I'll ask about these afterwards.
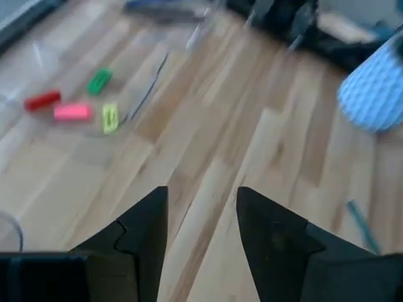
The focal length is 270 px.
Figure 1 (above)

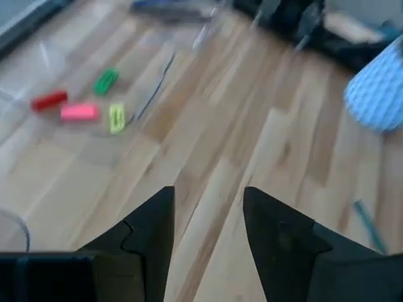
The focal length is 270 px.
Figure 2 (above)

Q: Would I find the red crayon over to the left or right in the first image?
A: left
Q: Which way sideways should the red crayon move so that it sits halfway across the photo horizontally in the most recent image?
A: right
